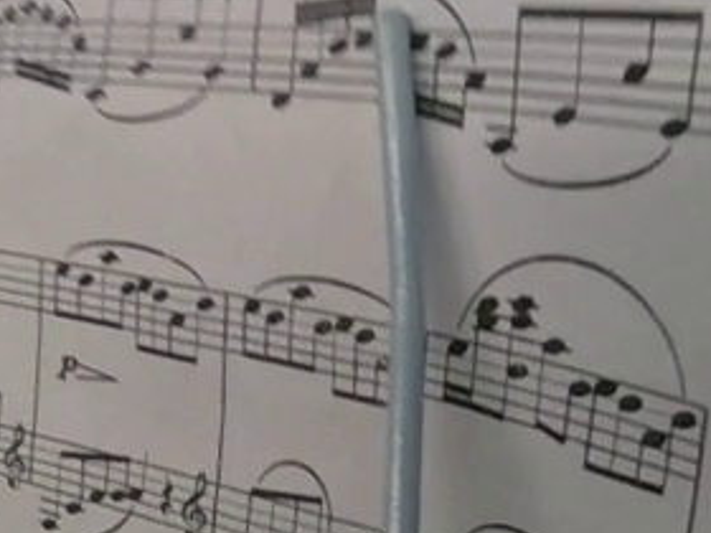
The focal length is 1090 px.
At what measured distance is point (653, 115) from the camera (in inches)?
3.50

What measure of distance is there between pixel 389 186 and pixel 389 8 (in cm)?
1.6

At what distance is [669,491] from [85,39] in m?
0.073

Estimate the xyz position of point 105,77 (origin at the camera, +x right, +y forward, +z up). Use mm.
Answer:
(-27, 114, 20)

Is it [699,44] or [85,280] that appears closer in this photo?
[699,44]

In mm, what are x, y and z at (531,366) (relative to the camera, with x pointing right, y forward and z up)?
(15, 95, -9)

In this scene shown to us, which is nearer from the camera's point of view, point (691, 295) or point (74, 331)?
point (691, 295)

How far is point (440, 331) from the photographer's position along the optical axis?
97 mm

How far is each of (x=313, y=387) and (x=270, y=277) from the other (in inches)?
0.45

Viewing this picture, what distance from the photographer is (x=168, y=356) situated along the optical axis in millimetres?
113

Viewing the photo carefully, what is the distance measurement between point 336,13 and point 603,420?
43 millimetres

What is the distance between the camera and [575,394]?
0.093 meters

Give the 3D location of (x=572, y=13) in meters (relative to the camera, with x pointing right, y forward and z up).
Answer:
(0.017, 0.091, 0.020)

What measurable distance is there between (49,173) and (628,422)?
0.219 ft

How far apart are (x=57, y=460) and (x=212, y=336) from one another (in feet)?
0.087

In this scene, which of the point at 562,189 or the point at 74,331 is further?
the point at 74,331

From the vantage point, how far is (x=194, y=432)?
112 millimetres

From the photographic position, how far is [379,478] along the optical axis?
0.336ft

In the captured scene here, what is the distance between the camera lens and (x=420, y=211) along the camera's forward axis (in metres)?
0.098

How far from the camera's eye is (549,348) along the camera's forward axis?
94mm

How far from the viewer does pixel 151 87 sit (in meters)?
0.112
